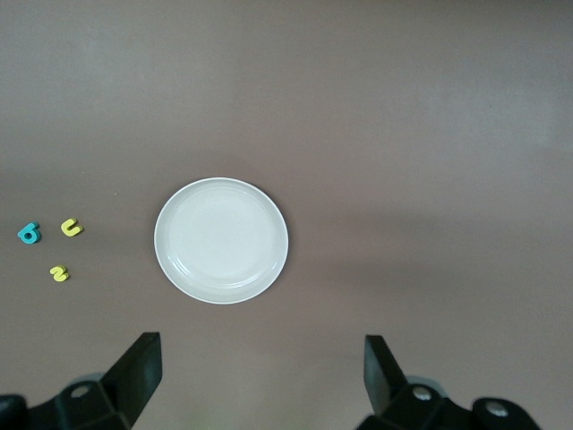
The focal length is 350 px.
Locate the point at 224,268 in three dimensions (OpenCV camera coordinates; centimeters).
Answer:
(-10.2, 8.2, 55.1)

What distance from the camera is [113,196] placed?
52.0 cm

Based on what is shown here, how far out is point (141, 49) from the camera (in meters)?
0.472

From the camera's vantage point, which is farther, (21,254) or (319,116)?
(21,254)

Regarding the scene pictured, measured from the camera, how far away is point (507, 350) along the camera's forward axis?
1.993 feet

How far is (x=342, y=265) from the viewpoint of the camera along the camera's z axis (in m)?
0.559

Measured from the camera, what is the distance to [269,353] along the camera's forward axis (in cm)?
59.4

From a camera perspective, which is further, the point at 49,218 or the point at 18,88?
the point at 49,218

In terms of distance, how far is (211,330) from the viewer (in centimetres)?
58.0

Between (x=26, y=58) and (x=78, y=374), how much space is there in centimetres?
50.3

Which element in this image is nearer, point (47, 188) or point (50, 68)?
point (50, 68)

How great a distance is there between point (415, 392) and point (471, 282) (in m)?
0.543

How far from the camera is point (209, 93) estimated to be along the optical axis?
1.604 feet

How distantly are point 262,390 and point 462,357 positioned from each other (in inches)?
14.09

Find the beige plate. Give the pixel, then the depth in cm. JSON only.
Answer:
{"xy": [221, 240], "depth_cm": 53.9}

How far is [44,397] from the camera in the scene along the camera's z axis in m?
0.601

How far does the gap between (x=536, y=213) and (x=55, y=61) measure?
750mm

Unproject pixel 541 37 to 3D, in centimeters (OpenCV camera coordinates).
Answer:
(35.7, -25.3, 48.6)
